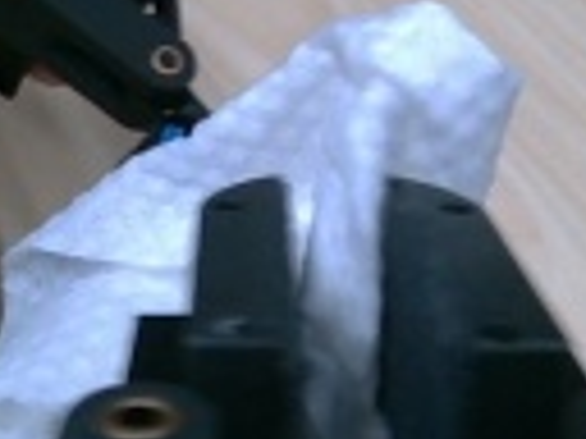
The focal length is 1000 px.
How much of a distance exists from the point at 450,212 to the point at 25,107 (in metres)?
0.17

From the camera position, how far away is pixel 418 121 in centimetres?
9.5

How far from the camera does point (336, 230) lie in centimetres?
9.2

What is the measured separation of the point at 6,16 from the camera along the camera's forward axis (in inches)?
6.16

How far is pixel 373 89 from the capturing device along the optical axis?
0.305 ft

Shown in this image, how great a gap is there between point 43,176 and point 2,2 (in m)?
0.07

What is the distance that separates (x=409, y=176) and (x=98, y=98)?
79mm

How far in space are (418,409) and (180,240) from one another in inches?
1.20

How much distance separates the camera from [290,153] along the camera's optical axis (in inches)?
3.85

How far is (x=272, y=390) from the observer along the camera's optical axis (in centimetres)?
7.1

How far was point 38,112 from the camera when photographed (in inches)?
9.35

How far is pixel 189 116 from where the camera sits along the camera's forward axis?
157 millimetres

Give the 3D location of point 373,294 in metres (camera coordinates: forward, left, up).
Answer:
(0.090, -0.007, -0.007)

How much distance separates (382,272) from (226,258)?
15 millimetres

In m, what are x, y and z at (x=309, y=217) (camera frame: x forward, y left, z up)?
(0.095, -0.001, 0.000)

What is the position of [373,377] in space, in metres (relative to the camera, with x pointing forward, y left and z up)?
(0.088, -0.007, -0.014)

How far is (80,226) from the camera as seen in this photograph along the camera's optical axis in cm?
9.9
